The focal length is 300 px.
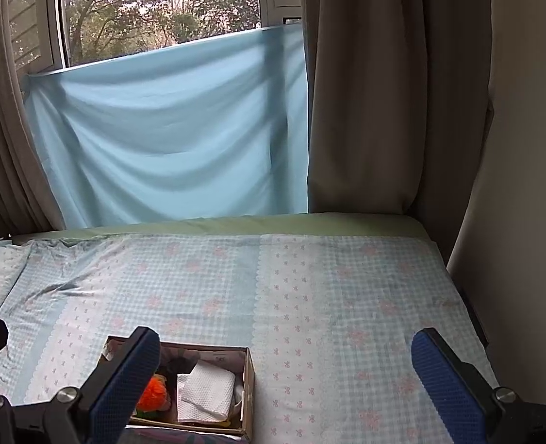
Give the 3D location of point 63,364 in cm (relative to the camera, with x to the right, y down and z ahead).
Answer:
(-53.2, 34.2, 54.7)

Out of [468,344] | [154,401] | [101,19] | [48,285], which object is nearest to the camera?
[154,401]

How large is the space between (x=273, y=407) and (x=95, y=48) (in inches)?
54.39

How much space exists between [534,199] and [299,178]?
82.3cm

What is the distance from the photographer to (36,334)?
61.5 cm

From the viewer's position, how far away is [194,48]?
0.880 m

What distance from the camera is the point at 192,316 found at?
2.193ft

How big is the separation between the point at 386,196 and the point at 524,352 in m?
0.634

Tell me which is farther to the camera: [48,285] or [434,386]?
[48,285]

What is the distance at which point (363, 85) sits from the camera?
732mm

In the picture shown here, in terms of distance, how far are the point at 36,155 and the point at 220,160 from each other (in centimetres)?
82.6

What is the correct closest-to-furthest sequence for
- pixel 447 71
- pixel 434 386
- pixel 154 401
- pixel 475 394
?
pixel 475 394 < pixel 434 386 < pixel 154 401 < pixel 447 71

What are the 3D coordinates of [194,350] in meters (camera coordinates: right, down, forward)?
(-0.148, 0.235, 0.503)

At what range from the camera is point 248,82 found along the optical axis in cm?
95.0

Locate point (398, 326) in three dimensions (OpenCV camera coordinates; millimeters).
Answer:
(279, 229, 591)

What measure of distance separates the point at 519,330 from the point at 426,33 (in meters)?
0.835

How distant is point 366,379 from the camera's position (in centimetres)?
50.1

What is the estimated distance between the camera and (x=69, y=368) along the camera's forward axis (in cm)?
54.0

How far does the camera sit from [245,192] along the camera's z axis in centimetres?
119.3

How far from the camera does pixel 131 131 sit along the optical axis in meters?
1.033

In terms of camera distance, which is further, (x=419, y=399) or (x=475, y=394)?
(x=419, y=399)

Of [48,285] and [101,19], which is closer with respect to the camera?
[48,285]

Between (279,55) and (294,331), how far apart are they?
847 mm
